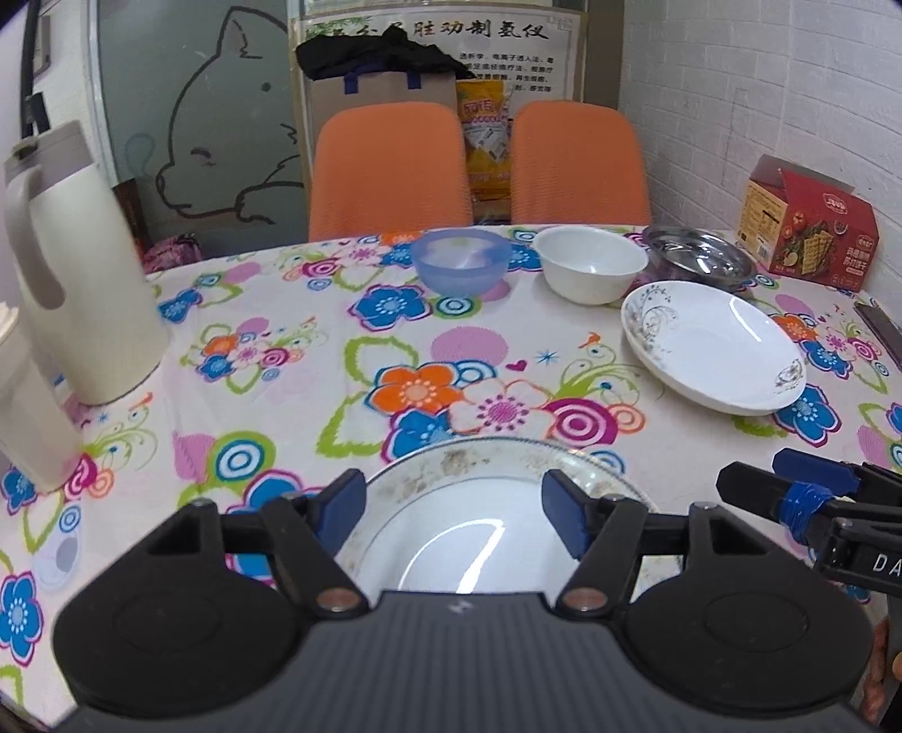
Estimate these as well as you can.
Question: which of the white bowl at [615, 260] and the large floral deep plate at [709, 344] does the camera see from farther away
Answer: Farther: the white bowl

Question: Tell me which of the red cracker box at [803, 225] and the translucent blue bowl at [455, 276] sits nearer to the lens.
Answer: The closer one is the translucent blue bowl.

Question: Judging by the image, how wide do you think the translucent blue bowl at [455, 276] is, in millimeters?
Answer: Something like 87 mm.

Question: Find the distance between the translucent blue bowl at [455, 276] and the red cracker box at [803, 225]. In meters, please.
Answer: That's roughly 0.510 m.

